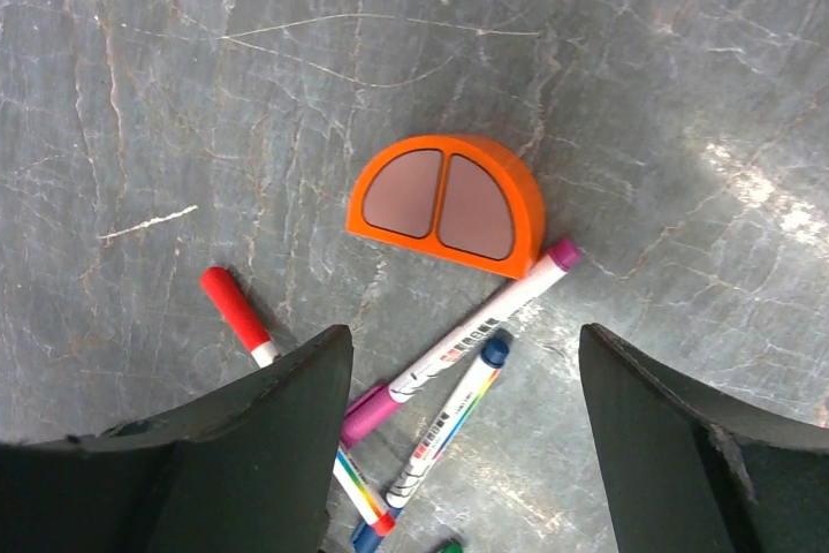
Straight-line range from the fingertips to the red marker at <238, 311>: 5.0 inches.
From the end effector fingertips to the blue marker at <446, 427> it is 2.9 inches.
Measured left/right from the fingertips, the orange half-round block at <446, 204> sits 0.3 inches left.
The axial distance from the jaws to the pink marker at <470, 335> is 0.9 inches.
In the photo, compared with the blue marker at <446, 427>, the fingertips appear higher.
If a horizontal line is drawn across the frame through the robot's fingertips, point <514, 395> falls below it.
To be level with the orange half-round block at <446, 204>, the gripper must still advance 1.4 inches.
